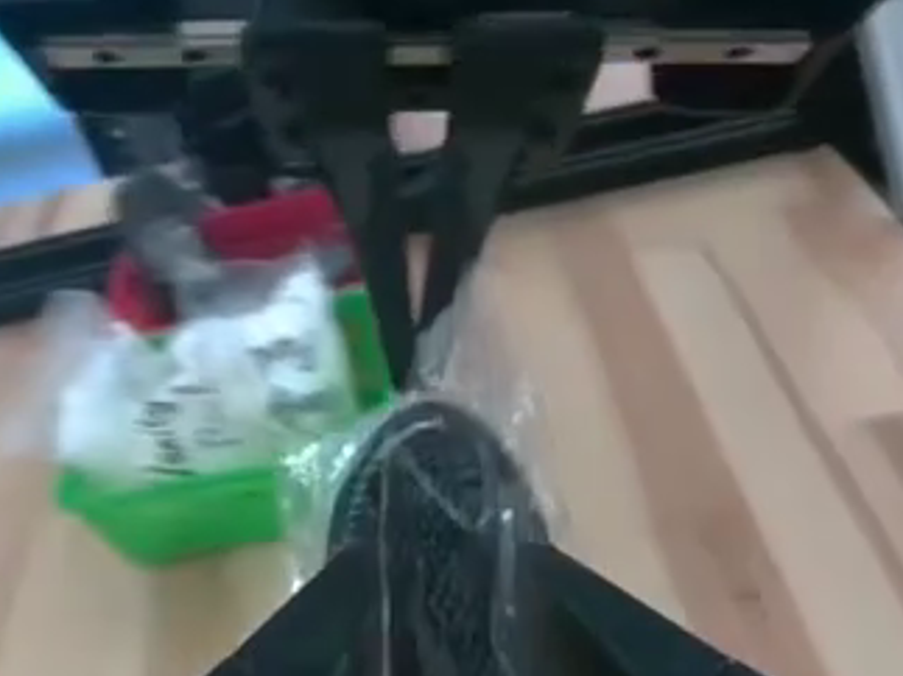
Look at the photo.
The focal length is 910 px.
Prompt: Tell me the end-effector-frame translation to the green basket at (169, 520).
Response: 0.102 metres left; 0.118 metres down; 0.262 metres forward

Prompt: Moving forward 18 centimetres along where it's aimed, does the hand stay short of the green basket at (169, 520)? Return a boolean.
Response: true

